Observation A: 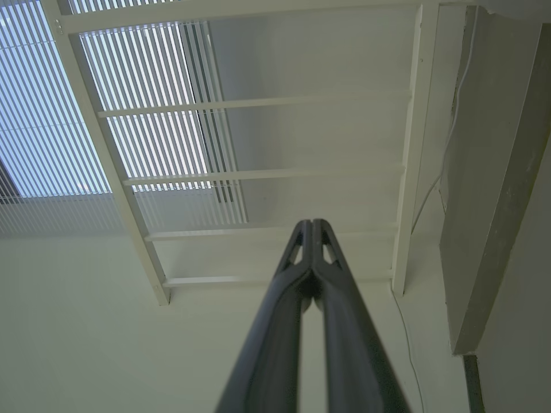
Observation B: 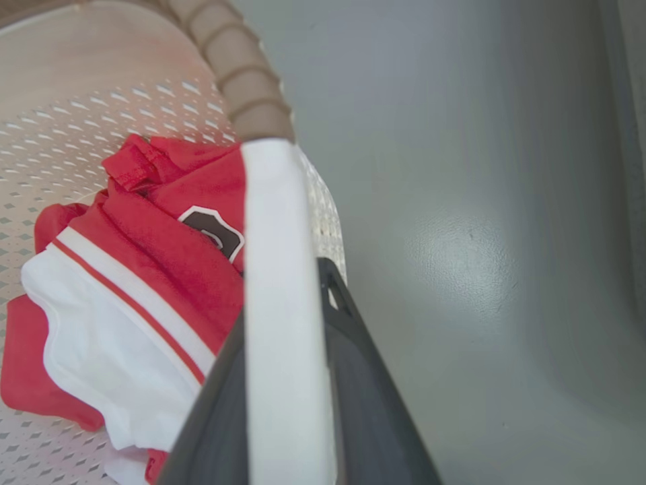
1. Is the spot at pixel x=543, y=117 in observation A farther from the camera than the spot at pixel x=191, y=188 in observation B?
yes
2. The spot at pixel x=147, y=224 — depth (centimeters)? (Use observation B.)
approximately 15.9 cm
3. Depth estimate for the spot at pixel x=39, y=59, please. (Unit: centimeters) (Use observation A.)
approximately 93.6 cm
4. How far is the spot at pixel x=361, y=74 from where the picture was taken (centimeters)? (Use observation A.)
approximately 83.8 cm
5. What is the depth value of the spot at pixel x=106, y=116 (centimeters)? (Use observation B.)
approximately 16.5 cm
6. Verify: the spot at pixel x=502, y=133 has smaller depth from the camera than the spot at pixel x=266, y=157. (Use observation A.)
yes
